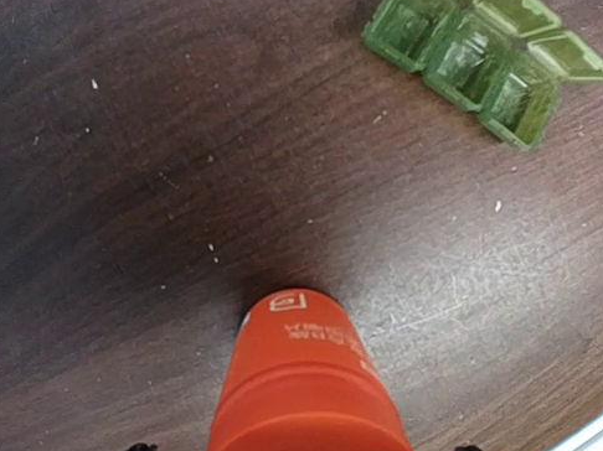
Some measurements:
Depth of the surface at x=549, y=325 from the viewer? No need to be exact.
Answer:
~0.19 m
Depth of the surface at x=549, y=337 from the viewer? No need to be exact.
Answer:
~0.19 m
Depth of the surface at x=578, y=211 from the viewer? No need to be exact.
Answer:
~0.18 m
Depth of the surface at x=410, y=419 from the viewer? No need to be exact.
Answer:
~0.19 m
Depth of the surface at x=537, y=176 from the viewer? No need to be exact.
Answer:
~0.18 m
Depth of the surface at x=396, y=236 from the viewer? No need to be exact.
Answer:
~0.18 m
